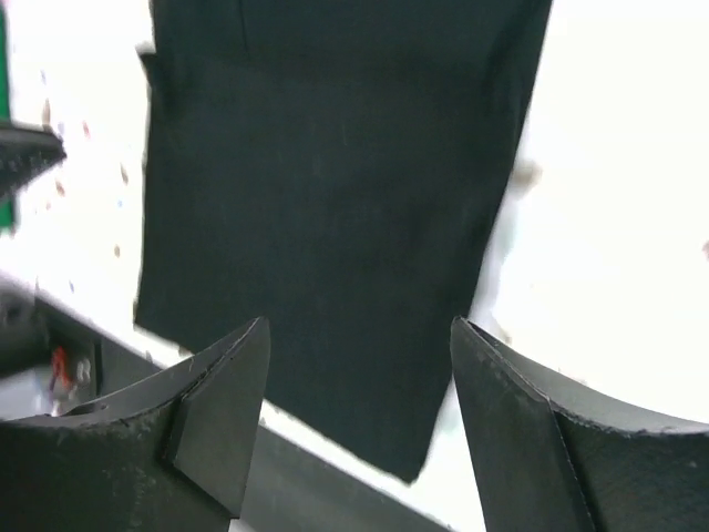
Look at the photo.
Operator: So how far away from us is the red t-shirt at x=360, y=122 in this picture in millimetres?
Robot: red t-shirt not visible
Operator: Point to the dark cloth.
Robot: x=332, y=166
